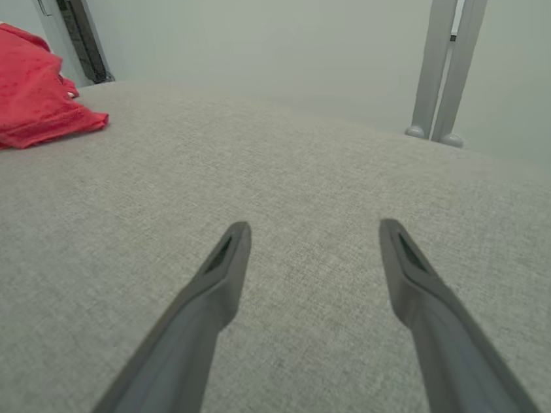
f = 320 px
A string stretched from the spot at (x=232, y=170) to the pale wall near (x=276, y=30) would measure 56 centimetres.
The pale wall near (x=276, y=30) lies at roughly 68 centimetres from the camera.
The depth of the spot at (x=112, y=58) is 112 centimetres.
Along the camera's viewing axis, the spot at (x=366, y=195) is 20 centimetres out.
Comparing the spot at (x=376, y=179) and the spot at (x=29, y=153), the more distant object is the spot at (x=29, y=153).
